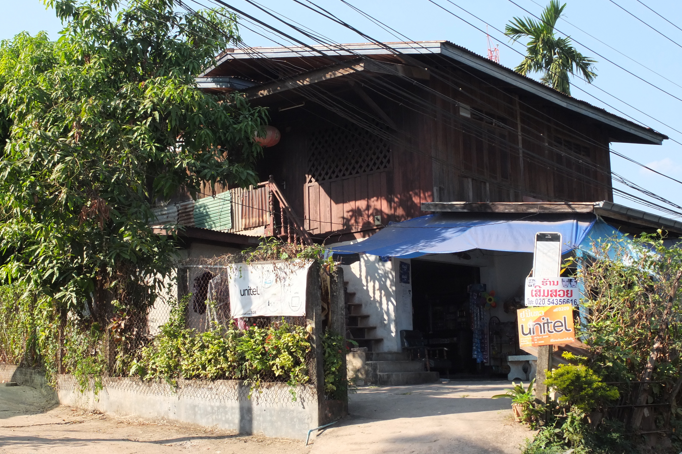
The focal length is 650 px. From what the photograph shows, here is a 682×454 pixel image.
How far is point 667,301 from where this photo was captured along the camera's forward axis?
267 inches

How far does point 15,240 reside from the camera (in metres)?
8.40

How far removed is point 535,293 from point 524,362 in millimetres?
5579

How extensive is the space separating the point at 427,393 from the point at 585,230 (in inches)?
134

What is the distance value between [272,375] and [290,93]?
7214mm

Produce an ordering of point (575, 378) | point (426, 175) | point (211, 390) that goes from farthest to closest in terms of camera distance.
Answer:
point (426, 175) → point (211, 390) → point (575, 378)

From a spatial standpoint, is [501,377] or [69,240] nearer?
[69,240]

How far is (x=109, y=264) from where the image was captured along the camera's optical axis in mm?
8378

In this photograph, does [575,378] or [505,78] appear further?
[505,78]

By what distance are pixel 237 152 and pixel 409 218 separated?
12.2ft

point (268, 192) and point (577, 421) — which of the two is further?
point (268, 192)

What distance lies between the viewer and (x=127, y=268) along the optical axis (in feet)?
28.0

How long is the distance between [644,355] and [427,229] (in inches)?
189

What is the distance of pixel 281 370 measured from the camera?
7.02 meters

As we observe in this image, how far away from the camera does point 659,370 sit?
271 inches

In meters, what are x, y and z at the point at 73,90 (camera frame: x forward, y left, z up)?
(8.90, 3.69, 1.88)

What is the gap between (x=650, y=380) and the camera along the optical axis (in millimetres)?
6852

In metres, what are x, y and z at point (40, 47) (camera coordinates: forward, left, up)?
(9.89, 4.60, 2.75)

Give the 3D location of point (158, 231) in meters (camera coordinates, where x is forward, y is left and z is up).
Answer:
(10.65, 3.01, -0.07)

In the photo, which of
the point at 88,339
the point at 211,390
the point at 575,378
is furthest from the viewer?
the point at 88,339

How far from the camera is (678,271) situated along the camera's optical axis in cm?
682

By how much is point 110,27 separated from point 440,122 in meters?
6.24

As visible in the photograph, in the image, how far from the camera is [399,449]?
20.3ft
